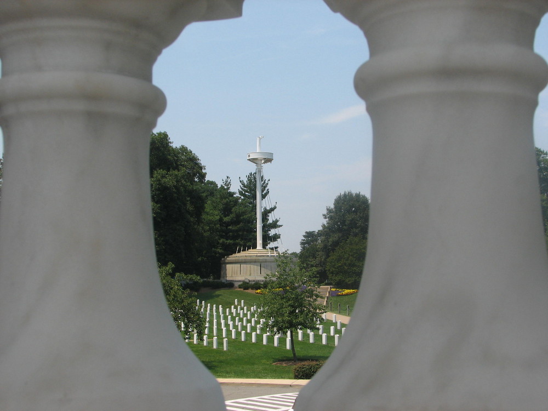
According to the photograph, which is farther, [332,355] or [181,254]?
[181,254]

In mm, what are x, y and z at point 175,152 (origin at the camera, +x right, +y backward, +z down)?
(-8407, -51500, -4495)

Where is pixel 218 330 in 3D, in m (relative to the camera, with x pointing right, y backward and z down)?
(-2.85, -31.02, 6.38)

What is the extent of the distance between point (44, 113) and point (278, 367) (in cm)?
2119

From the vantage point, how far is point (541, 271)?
1.61 meters

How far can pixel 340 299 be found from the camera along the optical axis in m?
49.5

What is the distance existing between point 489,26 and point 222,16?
101 cm

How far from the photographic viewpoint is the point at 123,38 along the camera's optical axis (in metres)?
2.00

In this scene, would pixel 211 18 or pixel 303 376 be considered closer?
pixel 211 18

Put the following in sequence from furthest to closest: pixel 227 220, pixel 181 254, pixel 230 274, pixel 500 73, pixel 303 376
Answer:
pixel 227 220 → pixel 230 274 → pixel 181 254 → pixel 303 376 → pixel 500 73

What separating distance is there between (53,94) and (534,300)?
5.08 ft

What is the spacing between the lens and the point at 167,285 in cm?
2320

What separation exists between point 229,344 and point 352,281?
31.4 metres

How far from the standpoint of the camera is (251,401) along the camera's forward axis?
15.5 meters

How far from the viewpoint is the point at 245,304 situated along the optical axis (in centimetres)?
4472

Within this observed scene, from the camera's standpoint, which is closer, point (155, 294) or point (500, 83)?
point (500, 83)

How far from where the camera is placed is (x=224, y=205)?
7344 cm

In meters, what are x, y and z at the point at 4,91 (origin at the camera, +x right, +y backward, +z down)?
(-0.89, -2.01, -0.38)

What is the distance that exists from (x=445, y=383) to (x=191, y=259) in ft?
163

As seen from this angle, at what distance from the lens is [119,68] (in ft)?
6.59

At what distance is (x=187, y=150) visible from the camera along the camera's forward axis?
53.8 m

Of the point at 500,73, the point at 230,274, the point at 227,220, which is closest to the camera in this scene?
the point at 500,73

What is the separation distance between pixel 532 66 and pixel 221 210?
2841 inches
